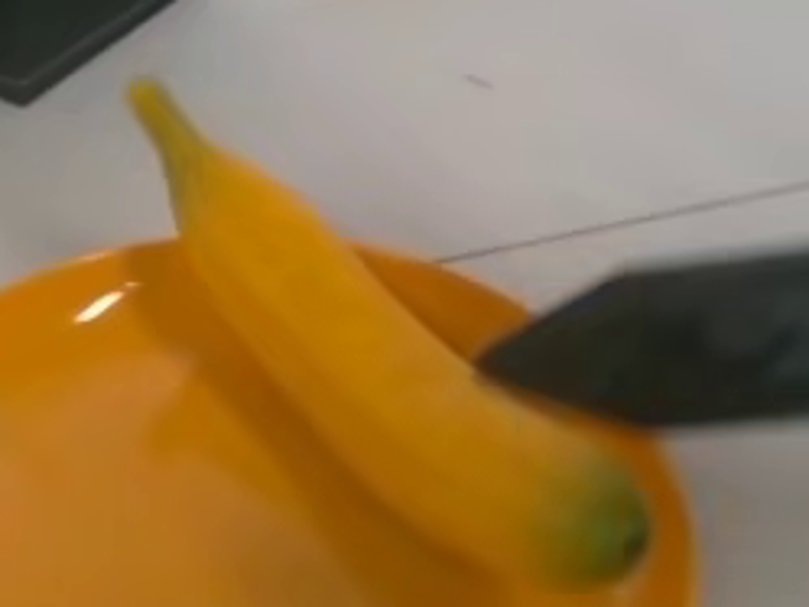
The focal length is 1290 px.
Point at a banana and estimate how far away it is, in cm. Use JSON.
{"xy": [518, 495], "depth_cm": 25.4}
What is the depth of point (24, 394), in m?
0.32
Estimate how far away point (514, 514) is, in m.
0.25
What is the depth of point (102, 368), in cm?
33.3
